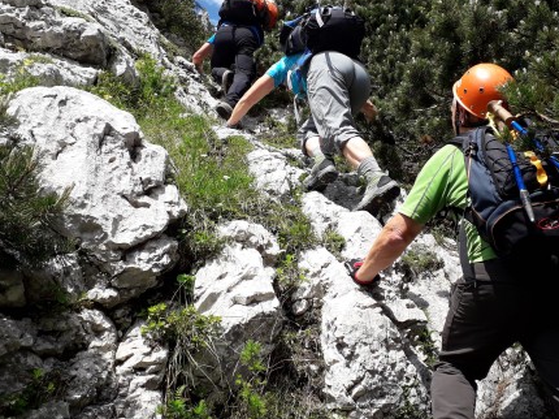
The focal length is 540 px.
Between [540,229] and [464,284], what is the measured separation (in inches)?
23.9

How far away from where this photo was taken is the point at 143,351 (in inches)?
150

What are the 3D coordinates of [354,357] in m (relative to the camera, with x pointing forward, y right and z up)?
(3.94, 0.55, -1.08)

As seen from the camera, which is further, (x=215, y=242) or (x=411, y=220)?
(x=215, y=242)

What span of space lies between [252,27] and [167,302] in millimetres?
5894

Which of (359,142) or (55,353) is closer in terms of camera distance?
(55,353)

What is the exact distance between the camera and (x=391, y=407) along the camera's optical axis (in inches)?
149

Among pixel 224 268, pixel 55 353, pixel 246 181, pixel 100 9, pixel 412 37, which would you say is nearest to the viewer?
pixel 55 353

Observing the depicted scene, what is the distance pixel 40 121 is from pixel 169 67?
4.69 meters

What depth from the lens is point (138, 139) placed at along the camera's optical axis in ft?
16.4

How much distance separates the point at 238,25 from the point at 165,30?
5.85 meters

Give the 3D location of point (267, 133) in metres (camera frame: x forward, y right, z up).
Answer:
(8.26, -0.19, 1.17)

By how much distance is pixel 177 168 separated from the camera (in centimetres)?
525

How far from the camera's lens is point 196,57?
32.3 ft

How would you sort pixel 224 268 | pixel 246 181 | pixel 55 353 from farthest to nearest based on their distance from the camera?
pixel 246 181
pixel 224 268
pixel 55 353

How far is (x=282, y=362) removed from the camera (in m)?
4.10

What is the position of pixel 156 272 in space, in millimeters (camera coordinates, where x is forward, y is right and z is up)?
(4140, -937, -480)

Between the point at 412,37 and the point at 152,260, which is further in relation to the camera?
the point at 412,37

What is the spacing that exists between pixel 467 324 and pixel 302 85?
375cm

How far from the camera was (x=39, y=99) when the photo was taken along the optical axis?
4.79 meters

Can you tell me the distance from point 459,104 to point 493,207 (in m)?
1.28

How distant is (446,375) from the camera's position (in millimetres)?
3445

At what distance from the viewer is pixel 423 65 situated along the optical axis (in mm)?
6813
